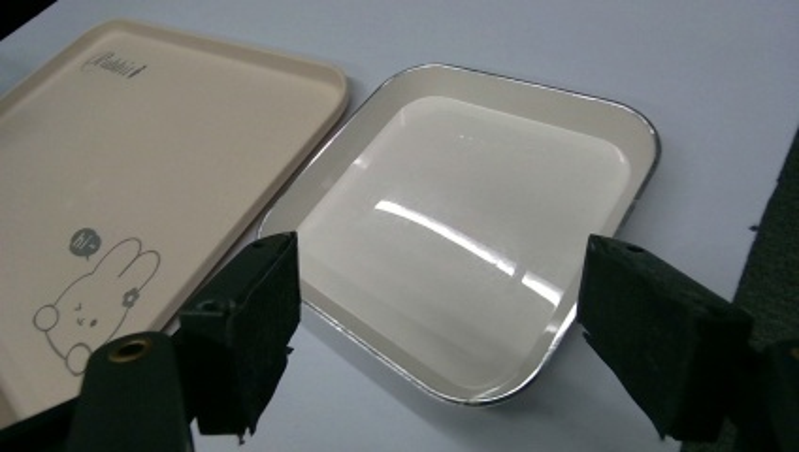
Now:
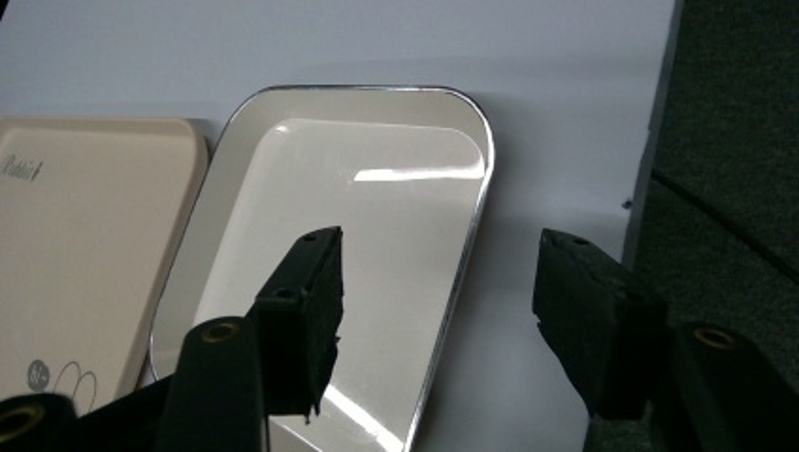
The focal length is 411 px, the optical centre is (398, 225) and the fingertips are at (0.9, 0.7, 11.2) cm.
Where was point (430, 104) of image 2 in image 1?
[597, 114]
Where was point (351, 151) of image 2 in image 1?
[494, 136]
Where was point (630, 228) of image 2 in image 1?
[750, 250]
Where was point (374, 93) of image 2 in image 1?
[546, 92]
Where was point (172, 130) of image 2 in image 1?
[320, 76]
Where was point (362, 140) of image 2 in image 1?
[508, 130]
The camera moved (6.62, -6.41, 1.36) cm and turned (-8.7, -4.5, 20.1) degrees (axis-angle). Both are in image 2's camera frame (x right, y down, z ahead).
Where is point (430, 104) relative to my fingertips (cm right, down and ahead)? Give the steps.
Same point in image 1: (597, 114)
Lens distortion: small
Corrected for the turn = (597, 114) rotated by (8.7, 4.5, -20.1) degrees = (585, -38)
Disparity in x = 585 - 430 = 155 px
Pixels from centre = 585 - 398 = 187 px
Depth = (focal length * move right - pixels from centre * move ahead) / disparity = (411 * 6.62 - 187 * 1.36) / 155 = (2720.82 - 254.32) / 155 = 2466.5 / 155 = 15.9 cm
Right of the camera = (x - centre x) * depth / focal length = (430 - 398) * 15.9 / 411 = 1.2 cm
Down from the camera = (y - centre y) * depth / focal length = (104 - 225) * 15.9 / 411 = -4.7 cm
From the fingertips = (right, down, depth) - fingertips = (1.2, -4.7, 15.9) - (0.9, 0.7, 11.2) = (0.3, -5.4, 4.7) cm
Is that point where the fingertips would close? no
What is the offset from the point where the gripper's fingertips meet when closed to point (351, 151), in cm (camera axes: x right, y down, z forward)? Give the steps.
Same point in image 1: (494, 136)
Lens distortion: small
Corrected for the turn = (494, 136) rotated by (8.7, 4.5, -20.1) degrees = (483, 31)
Disparity in x = 483 - 351 = 132 px
Pixels from centre = 483 - 398 = 85 px
Depth = (focal length * move right - pixels from centre * move ahead) / disparity = (411 * 6.62 - 85 * 1.36) / 132 = (2720.82 - 115.6) / 132 = 2605.22 / 132 = 19.7 cm
Right of the camera = (x - centre x) * depth / focal length = (351 - 398) * 19.7 / 411 = -2.3 cm
Down from the camera = (y - centre y) * depth / focal length = (151 - 225) * 19.7 / 411 = -3.5 cm
From the fingertips = (right, down, depth) - fingertips = (-2.3, -3.5, 19.7) - (0.9, 0.7, 11.2) = (-3.2, -4.2, 8.5) cm
Is that point where the fingertips would close? no
